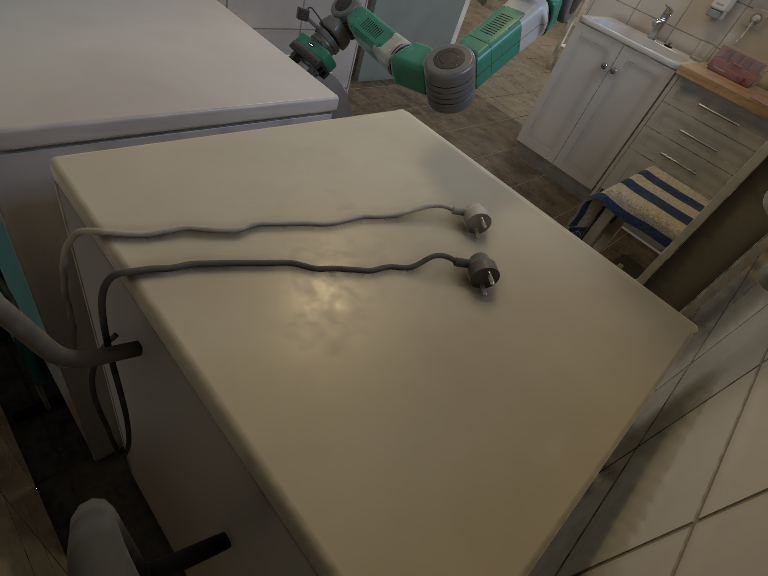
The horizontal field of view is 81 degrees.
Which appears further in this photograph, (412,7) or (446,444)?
(412,7)

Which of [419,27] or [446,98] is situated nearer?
[446,98]

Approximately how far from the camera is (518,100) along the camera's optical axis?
12.466 ft

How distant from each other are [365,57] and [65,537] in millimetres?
2946

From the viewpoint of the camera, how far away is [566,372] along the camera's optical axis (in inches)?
18.88

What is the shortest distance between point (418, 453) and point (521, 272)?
304 millimetres

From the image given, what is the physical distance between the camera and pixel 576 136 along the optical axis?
2653mm

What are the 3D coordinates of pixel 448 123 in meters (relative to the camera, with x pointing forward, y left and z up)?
(3.053, -0.436, 1.113)

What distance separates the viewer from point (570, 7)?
3.204ft

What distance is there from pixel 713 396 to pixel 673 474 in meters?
0.156

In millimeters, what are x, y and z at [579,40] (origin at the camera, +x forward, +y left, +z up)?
(2477, -1073, 1358)

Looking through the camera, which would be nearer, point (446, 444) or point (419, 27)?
point (446, 444)

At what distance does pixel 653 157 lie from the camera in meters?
2.399

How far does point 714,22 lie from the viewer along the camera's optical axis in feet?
7.794

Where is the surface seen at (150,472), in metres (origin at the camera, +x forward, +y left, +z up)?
(0.797, 0.412, -0.326)

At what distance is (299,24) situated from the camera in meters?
1.385

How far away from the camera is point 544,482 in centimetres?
38.1

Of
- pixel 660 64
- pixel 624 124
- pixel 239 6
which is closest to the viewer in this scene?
pixel 239 6

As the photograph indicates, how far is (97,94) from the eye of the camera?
1.980ft

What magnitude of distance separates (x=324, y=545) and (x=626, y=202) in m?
1.518

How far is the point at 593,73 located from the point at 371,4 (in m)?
1.389

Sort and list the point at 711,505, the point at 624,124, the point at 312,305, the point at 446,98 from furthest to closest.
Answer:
the point at 624,124 → the point at 446,98 → the point at 312,305 → the point at 711,505

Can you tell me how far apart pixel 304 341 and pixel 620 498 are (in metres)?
0.389
